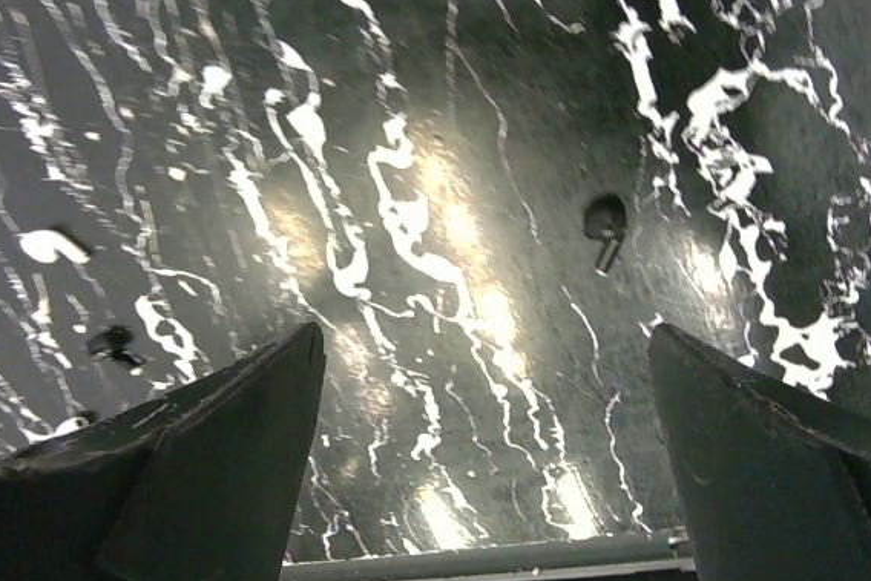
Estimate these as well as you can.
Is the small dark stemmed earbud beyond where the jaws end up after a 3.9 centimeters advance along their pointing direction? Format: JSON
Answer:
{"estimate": true}
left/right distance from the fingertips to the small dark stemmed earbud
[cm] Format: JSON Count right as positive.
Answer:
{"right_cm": 5.2}
